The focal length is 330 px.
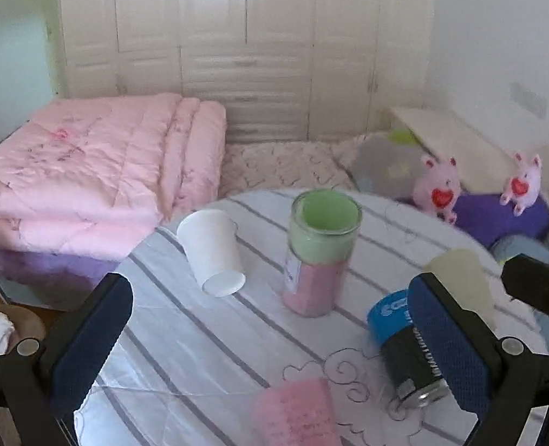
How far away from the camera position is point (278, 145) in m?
1.65

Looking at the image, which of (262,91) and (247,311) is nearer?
(247,311)

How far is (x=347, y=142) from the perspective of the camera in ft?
5.38

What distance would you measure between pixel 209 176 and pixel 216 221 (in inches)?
27.95

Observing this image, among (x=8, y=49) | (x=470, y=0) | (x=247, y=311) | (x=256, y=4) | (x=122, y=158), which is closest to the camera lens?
(x=247, y=311)

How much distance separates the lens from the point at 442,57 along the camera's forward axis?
164.8 cm

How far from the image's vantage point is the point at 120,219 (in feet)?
2.66

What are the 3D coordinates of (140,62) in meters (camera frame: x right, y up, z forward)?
(-0.807, 0.940, 1.712)

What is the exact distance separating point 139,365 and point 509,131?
1.59 meters

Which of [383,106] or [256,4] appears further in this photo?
[383,106]

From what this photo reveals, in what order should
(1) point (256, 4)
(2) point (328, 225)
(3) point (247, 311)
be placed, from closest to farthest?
1. (2) point (328, 225)
2. (3) point (247, 311)
3. (1) point (256, 4)

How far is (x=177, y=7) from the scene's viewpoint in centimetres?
154.4

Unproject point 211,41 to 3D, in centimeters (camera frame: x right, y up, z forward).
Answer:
(-36.4, 103.0, 168.9)

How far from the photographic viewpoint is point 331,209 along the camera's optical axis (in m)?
0.31

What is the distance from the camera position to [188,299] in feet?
1.22

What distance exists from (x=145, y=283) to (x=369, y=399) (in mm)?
284

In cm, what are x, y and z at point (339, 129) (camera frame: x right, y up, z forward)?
(42.6, 60.2, 207.7)

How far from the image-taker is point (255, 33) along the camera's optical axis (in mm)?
1684

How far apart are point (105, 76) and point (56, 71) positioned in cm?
146.8

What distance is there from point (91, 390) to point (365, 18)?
207.6 centimetres

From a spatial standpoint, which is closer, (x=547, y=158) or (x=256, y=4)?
(x=547, y=158)

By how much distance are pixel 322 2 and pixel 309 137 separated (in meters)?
0.86

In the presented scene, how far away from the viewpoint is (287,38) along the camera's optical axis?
1713mm
